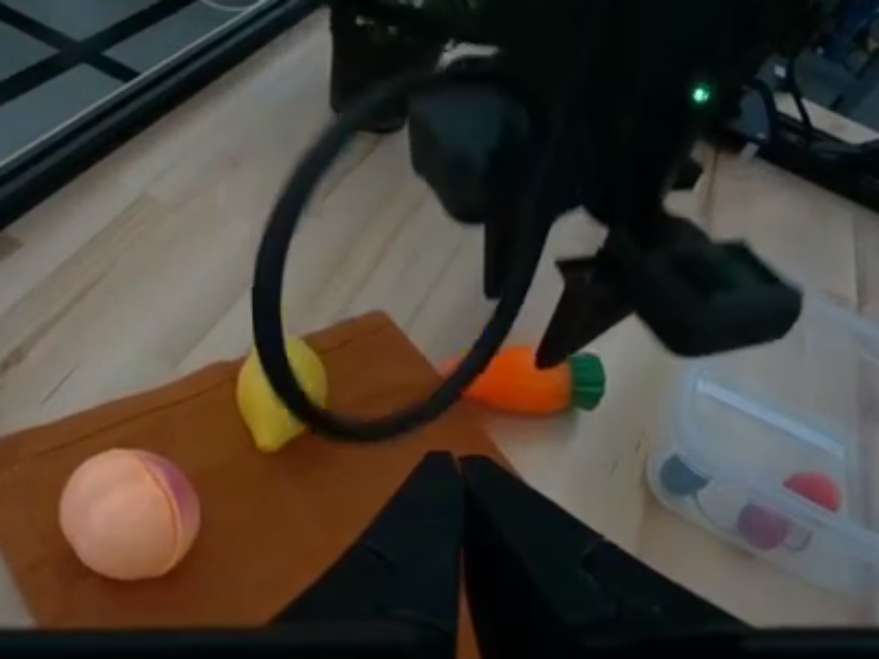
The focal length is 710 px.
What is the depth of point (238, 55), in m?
0.561
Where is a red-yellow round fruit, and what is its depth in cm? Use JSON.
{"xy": [127, 514], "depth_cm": 26.8}
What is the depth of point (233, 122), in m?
0.508
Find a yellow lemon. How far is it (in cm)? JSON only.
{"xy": [260, 403], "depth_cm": 32.8}
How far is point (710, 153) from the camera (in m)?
0.662
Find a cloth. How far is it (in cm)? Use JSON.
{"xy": [329, 464], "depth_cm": 34.8}
